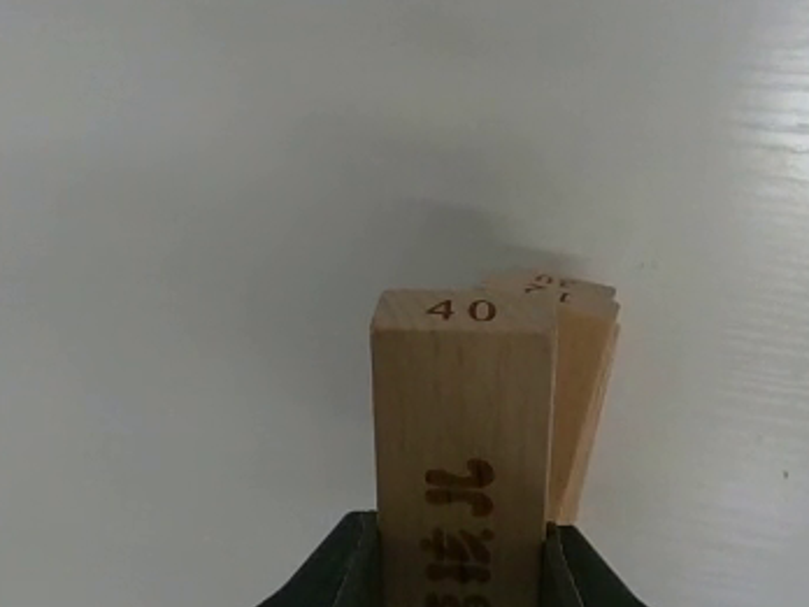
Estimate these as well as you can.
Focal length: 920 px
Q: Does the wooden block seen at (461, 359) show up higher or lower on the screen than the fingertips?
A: higher
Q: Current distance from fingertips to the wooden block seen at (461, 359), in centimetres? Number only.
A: 4.0
